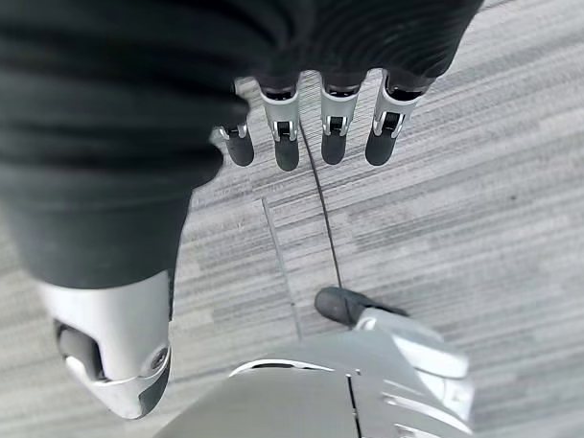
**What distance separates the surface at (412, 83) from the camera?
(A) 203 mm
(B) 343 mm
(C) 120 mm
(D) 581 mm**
C

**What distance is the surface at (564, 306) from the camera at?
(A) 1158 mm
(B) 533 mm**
B

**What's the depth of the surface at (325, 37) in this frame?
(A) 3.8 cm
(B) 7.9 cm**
B

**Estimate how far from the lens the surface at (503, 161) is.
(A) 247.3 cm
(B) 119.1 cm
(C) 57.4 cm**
C

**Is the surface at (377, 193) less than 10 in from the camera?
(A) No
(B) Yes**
A

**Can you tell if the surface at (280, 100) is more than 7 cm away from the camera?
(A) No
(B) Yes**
B

